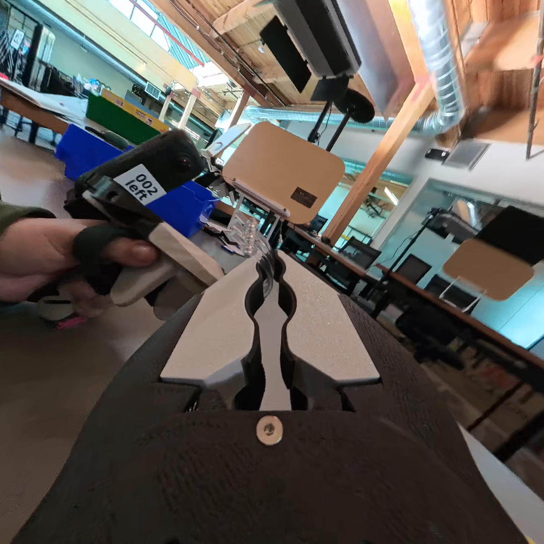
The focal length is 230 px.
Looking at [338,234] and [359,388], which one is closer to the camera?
[359,388]

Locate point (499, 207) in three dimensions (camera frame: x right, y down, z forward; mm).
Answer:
(3094, -872, 3102)

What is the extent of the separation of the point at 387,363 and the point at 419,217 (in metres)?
4.426

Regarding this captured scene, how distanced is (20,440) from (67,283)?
3.72 inches

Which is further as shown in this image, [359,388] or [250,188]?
[250,188]

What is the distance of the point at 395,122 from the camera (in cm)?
280.1

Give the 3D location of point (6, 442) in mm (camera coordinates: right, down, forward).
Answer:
(-135, 87, 116)

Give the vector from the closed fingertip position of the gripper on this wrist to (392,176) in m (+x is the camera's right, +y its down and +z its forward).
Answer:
(2.194, -1.725, 4.009)

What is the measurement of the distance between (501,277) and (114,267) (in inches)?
67.75

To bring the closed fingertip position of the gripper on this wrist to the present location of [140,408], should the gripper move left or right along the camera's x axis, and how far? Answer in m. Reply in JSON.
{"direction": "left", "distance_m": 0.033}

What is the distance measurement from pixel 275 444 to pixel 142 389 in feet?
0.127

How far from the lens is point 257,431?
2.00 inches

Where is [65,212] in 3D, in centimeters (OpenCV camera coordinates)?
(-31.3, -9.1, 34.7)

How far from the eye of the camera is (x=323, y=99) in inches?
33.50

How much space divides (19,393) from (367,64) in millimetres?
3318

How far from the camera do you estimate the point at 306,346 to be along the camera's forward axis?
2.91 inches

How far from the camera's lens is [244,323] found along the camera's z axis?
83mm

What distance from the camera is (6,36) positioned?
3.398 metres

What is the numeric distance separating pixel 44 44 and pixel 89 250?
1.852 m

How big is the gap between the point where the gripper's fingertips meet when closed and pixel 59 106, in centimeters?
84.1

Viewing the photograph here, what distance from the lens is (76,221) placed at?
16.3 cm

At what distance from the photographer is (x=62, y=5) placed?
4211 millimetres

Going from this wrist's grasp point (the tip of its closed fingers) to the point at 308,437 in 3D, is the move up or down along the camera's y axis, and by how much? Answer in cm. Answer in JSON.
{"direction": "down", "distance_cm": 4.9}

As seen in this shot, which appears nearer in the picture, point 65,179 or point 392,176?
point 65,179

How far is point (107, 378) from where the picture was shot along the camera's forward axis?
0.554 ft

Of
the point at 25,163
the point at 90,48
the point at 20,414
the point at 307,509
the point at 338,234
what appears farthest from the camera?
the point at 90,48

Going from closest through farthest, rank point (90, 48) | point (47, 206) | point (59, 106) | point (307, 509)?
point (307, 509)
point (47, 206)
point (59, 106)
point (90, 48)
